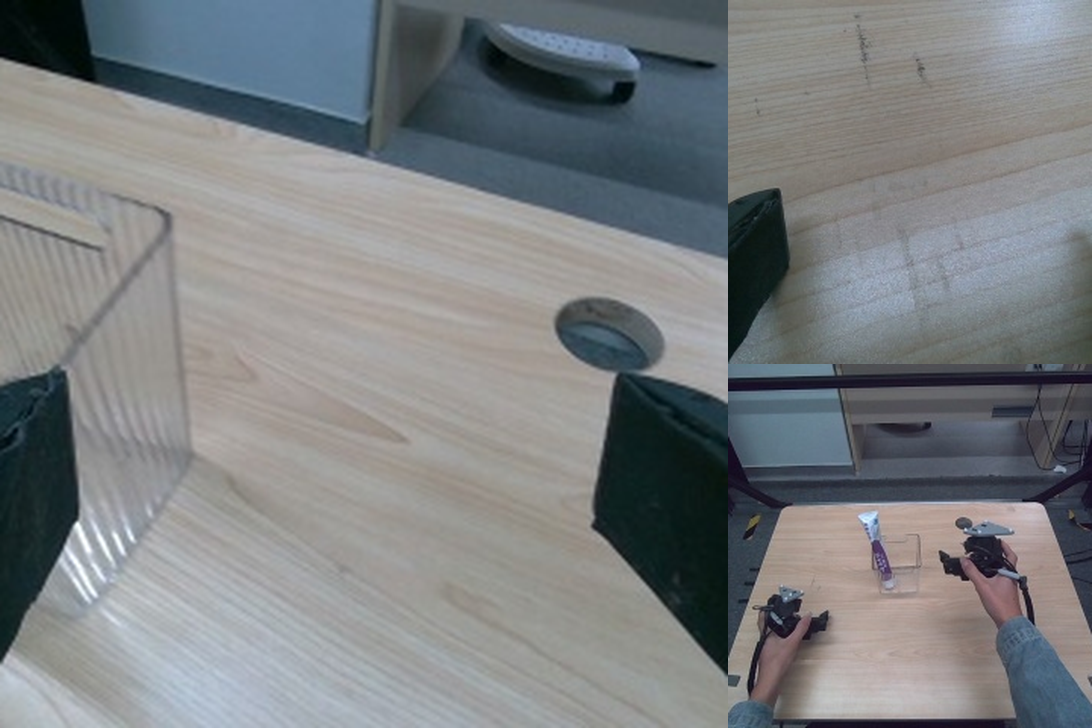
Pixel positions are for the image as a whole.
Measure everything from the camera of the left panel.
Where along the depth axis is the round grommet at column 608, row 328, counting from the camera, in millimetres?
322mm
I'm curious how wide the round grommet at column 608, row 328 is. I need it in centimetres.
5.0cm
